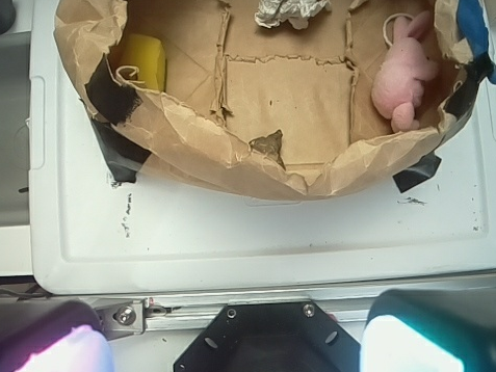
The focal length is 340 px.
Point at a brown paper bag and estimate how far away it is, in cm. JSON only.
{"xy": [245, 81], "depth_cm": 28.6}
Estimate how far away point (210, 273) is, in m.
0.28
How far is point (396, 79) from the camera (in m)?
0.25
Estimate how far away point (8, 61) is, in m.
0.34
